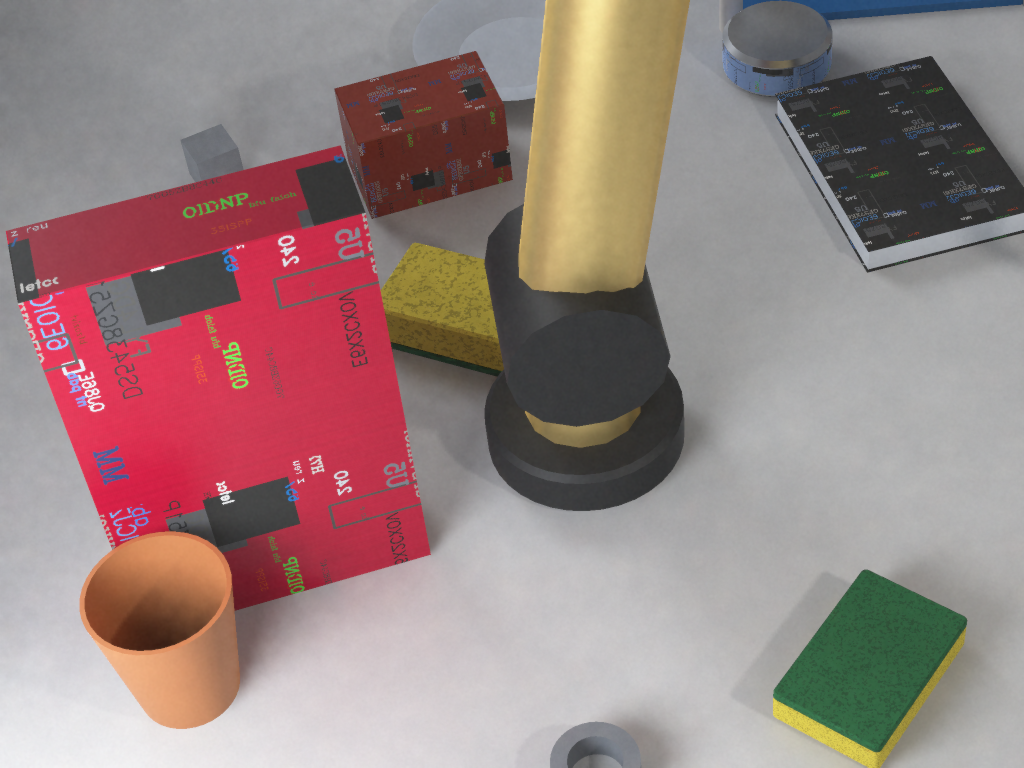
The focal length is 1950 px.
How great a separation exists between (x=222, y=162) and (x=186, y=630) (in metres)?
0.43

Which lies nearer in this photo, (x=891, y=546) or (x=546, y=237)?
(x=546, y=237)

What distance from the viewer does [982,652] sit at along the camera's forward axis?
114.7 cm

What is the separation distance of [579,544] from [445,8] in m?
0.56

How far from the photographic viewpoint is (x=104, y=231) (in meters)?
1.03

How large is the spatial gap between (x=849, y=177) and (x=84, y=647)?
0.63 metres

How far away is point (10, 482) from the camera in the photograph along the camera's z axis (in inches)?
51.44

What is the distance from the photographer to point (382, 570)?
48.34 inches

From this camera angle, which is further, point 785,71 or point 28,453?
point 785,71

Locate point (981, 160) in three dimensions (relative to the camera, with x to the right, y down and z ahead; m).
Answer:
(0.340, -0.162, 1.410)

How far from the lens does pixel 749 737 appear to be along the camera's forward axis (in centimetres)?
112.1

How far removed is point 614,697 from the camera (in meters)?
1.15

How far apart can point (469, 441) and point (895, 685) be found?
33.8cm

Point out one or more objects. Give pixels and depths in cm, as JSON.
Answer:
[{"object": "sponge", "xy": [442, 309], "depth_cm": 132.9}, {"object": "cube", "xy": [211, 154], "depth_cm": 147.1}]

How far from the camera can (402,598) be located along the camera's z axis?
1211 millimetres

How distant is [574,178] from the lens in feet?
3.54

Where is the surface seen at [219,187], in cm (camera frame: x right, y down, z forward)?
(-15.7, -10.5, 104.3)

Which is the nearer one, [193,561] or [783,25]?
[193,561]
